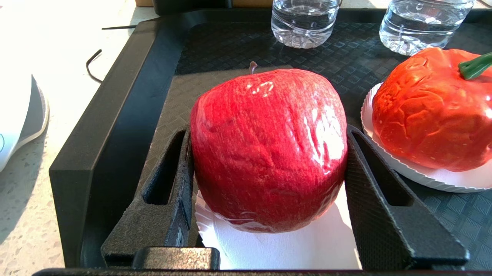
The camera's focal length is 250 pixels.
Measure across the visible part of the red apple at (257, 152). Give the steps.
True size ≈ 5.7 cm
Opposite edges: (194, 160), (346, 143)
Size in pixels = √((346 - 194)² + (160 - 143)²) = 153 px
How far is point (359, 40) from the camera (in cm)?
27.3
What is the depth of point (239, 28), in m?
0.28
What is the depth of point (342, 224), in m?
0.14
